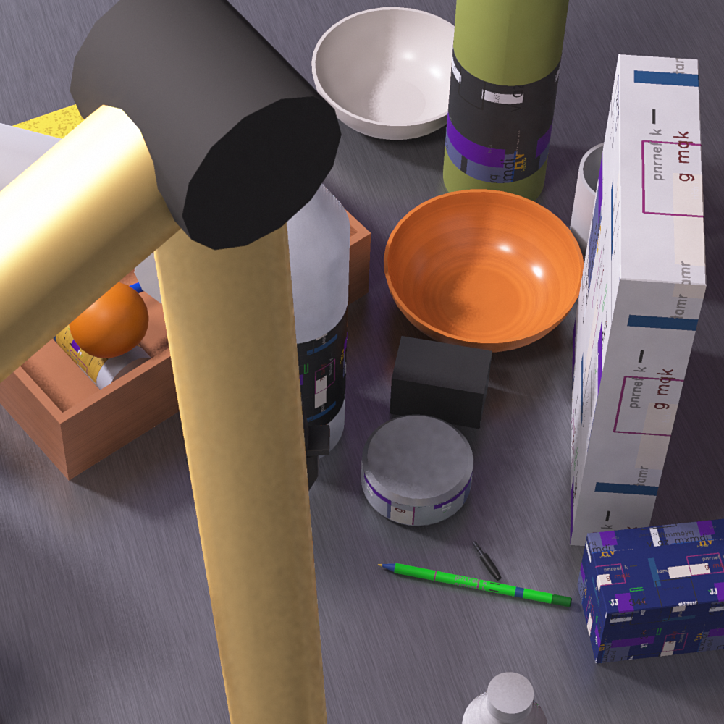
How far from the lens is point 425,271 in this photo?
1778mm

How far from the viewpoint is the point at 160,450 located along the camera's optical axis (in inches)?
65.93

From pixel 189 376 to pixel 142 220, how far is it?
0.145 meters

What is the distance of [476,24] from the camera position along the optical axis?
1670 mm

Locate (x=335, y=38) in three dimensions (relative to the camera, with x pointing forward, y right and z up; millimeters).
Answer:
(1900, -23, 286)

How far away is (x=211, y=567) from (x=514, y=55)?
707 mm

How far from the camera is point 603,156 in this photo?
157.2 cm

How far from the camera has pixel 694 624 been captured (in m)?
1.542

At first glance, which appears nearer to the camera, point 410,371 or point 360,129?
point 410,371

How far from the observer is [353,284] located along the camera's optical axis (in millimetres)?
1751

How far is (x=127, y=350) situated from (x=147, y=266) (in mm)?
430

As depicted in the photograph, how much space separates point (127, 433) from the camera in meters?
1.668

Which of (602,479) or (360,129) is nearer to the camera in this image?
(602,479)

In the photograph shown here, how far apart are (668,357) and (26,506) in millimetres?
516

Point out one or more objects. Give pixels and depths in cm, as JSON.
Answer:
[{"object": "box", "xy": [637, 295], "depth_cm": 138.9}, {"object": "can", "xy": [416, 470], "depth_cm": 162.7}]

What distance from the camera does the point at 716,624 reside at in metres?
1.547

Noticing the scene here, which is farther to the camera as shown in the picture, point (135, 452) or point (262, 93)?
point (135, 452)

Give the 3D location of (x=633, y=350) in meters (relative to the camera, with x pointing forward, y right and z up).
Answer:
(1.435, 0.181, 0.008)
